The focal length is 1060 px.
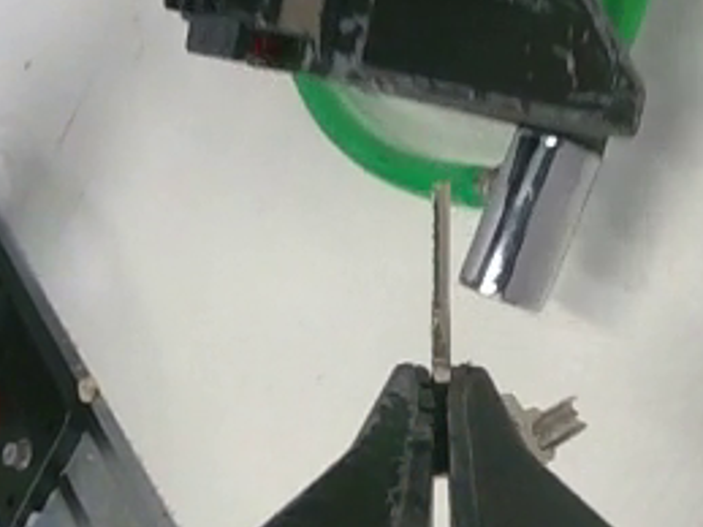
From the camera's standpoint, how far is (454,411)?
12.2 centimetres

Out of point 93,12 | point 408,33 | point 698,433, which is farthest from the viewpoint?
point 93,12

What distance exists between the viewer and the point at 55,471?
44.9cm

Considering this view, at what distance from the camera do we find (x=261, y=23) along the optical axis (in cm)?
17.9

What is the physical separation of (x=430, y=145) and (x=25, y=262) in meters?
0.256

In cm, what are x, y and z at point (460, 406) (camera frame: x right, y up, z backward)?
(1.3, -1.7, -12.2)

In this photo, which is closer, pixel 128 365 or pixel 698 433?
pixel 698 433

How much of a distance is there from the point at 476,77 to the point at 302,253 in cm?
16.1

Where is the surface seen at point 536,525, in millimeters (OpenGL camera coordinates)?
(16, -22, -87)

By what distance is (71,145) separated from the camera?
0.501 meters

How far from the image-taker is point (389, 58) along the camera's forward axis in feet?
0.657

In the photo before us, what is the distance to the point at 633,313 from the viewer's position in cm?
26.2

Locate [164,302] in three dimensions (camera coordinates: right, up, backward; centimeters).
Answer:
(-7.1, -1.5, -41.8)

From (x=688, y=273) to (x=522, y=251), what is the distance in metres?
0.047

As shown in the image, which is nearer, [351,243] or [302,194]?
[351,243]

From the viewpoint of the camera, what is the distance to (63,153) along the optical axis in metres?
0.506

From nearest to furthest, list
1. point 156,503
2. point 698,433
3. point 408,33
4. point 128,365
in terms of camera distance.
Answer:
point 408,33, point 698,433, point 156,503, point 128,365

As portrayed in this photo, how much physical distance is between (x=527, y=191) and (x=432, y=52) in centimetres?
4.5

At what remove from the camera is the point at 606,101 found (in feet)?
0.747

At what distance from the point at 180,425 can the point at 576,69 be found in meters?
0.226

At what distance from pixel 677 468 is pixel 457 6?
119 millimetres

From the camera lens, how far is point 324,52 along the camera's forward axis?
18.9 cm
